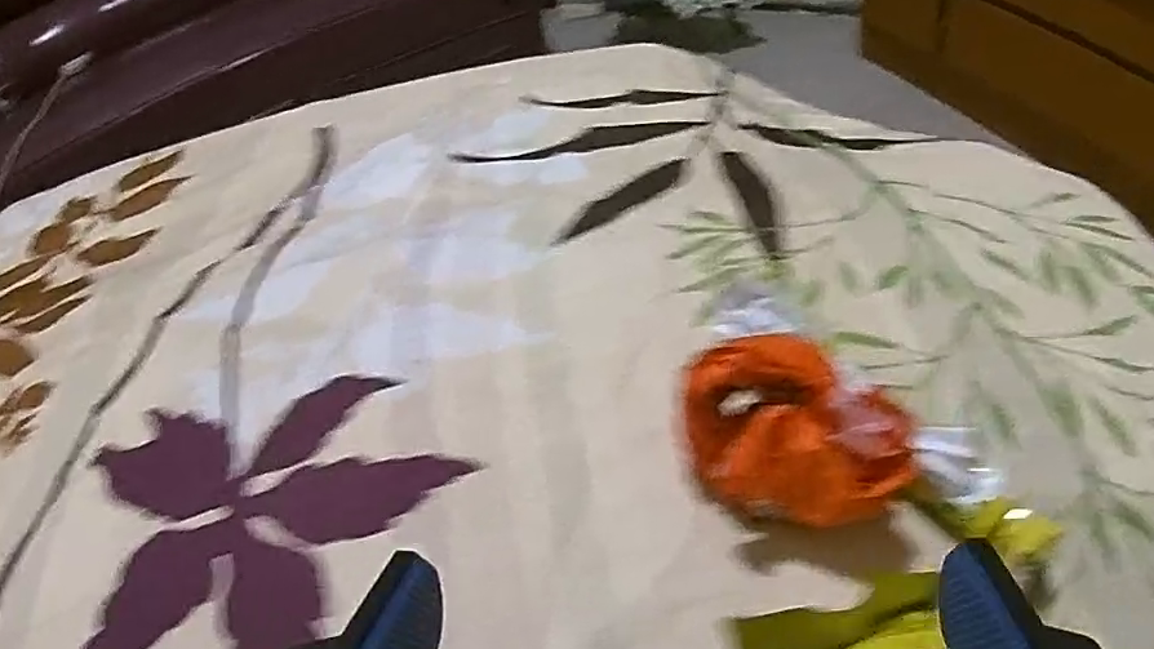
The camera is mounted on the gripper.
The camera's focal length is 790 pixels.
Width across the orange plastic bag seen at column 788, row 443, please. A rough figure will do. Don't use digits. five centimetres
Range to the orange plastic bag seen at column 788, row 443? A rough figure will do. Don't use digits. seventeen centimetres
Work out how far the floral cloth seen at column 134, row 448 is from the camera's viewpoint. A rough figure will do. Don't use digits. twenty-one centimetres
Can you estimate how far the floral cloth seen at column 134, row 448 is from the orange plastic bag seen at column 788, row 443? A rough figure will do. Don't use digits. twenty-one centimetres
